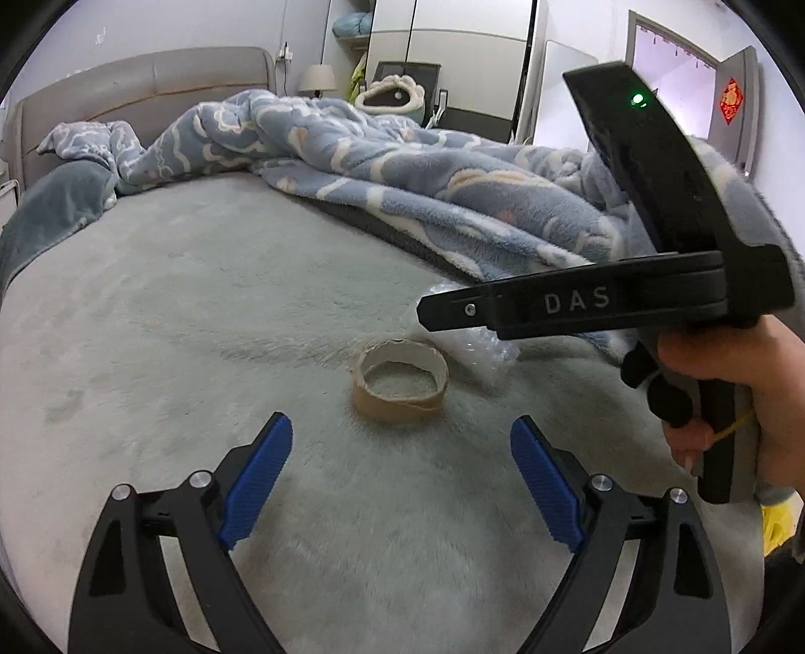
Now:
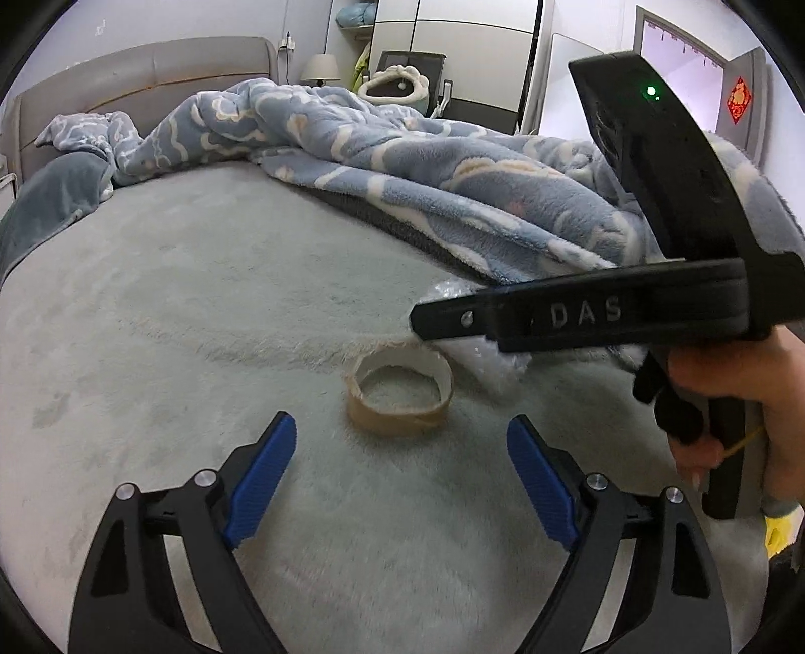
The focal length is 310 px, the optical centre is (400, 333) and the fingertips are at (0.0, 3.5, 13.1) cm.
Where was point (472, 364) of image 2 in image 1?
[465, 359]
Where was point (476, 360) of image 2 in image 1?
[469, 355]
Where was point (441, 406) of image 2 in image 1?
[438, 395]
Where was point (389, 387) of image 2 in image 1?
[390, 380]
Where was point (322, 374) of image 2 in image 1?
[329, 369]
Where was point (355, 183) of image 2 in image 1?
[355, 194]
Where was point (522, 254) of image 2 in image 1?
[513, 259]
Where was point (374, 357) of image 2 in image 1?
[376, 353]
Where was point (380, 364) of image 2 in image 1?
[381, 360]
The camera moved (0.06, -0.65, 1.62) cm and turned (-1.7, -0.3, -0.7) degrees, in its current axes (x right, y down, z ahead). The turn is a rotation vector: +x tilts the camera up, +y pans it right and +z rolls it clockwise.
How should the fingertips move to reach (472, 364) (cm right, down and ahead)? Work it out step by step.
In image 1: (465, 359)
Lens distortion: too large to triangulate
Estimated depth ≈ 15.8 cm
Right of the camera ≈ 3.8 cm
Down from the camera ≈ 1.7 cm
Offset = (right, down, depth) - fingertips = (3.8, 1.7, 15.8) - (0.0, 3.5, 13.1) = (3.8, -1.8, 2.7) cm
Is that point where the fingertips would close? no
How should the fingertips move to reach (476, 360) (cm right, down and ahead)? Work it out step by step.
In image 1: (469, 355)
Lens distortion: too large to triangulate
Estimated depth ≈ 15.6 cm
Right of the camera = (x - centre x) * depth / focal length = (476 - 400) * 15.6 / 310 = 3.8 cm
Down from the camera = (y - centre y) * depth / focal length = (360 - 333) * 15.6 / 310 = 1.4 cm
Offset = (right, down, depth) - fingertips = (3.8, 1.4, 15.6) - (0.0, 3.5, 13.1) = (3.8, -2.1, 2.5) cm
Is that point where the fingertips would close? no
